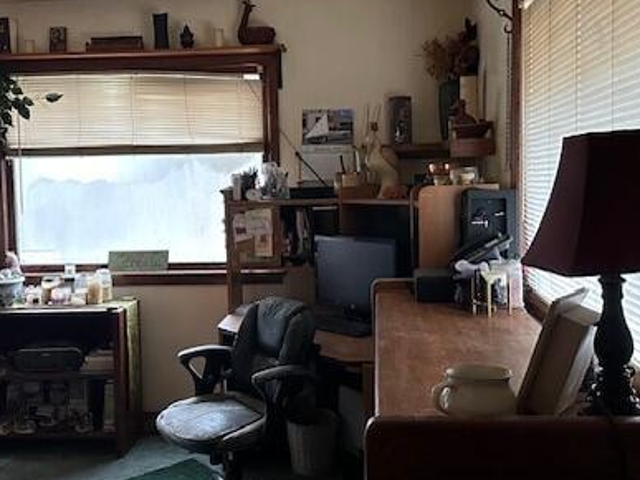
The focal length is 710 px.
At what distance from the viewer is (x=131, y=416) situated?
3.74 m

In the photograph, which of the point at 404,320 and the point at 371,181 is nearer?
the point at 404,320

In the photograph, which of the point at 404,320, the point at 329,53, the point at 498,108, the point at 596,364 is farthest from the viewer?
the point at 329,53

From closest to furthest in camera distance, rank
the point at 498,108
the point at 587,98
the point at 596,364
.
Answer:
the point at 596,364, the point at 587,98, the point at 498,108

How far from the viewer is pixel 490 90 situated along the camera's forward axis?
3292 mm

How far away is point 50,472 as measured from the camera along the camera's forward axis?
11.2 feet

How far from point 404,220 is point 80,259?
1.88m

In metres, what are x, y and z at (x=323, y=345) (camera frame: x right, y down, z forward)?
(0.01, 0.44, 3.01)

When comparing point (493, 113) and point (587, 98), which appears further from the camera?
point (493, 113)

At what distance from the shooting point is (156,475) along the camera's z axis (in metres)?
3.36

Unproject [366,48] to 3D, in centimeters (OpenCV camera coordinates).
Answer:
(25, -103, 380)

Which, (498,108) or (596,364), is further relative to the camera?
(498,108)

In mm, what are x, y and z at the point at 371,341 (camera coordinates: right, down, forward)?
(216, 430, 3026)

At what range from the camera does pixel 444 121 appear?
3718 mm

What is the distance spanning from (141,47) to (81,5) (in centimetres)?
43

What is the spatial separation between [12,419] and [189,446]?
164cm

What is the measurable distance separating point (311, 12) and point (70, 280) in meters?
1.96

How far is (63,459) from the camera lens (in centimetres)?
358

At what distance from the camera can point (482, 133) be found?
3162 millimetres

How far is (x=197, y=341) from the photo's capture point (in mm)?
3991

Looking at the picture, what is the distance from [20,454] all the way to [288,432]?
1.44m

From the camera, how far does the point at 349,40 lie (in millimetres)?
3809

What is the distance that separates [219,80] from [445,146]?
1.29 meters
